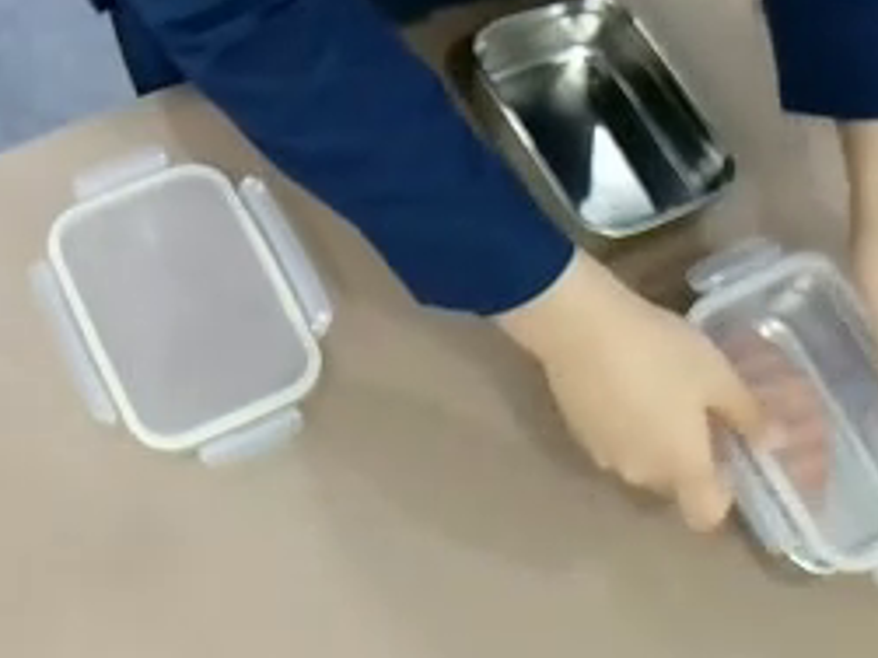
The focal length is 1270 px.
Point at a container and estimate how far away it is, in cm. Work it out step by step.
Pixel: (183, 295)
Opposite edges: (67, 359), (308, 255)
Span in pixels = √((308 - 67)² + (359 - 255)²) = 262 px
Real span ≈ 16.7 cm
Distance = focal length · real span / span in pixels = 1270 · 16.7 / 262 = 81.0 cm
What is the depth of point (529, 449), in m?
0.79
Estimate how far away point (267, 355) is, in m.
0.79
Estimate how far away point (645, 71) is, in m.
0.85
